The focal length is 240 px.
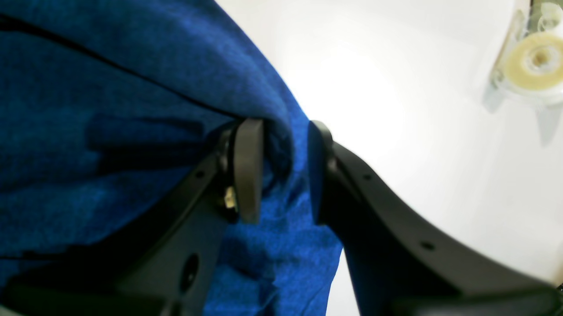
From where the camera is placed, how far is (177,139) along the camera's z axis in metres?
0.105

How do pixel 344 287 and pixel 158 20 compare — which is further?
pixel 344 287

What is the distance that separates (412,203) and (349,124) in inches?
4.34

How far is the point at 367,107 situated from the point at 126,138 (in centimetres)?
14.3

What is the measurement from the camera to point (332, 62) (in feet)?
0.480

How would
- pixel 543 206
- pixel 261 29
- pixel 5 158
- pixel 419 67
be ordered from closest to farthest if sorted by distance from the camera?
pixel 5 158 < pixel 261 29 < pixel 419 67 < pixel 543 206

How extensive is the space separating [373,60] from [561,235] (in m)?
0.595

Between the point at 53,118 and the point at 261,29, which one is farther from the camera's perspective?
the point at 261,29

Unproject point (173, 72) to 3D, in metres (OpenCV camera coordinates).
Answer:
(-0.043, -0.034, 0.094)

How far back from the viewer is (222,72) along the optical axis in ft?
0.321

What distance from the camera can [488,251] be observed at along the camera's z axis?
32.0 cm

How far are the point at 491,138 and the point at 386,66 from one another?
173 mm

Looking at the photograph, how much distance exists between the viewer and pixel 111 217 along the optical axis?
0.102 m

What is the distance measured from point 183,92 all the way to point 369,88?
0.120 m

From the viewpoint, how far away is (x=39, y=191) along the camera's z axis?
0.303 feet

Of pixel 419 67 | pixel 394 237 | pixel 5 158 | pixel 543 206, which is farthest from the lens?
pixel 543 206

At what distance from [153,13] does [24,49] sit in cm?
4.4

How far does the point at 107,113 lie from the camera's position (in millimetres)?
93

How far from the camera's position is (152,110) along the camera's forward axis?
0.098 metres

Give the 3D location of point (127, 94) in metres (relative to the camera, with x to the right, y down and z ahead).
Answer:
(-0.060, -0.025, 0.093)

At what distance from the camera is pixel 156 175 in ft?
0.351

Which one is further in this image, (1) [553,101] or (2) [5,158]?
(1) [553,101]

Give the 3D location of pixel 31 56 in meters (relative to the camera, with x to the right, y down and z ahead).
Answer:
(-0.085, -0.035, 0.081)
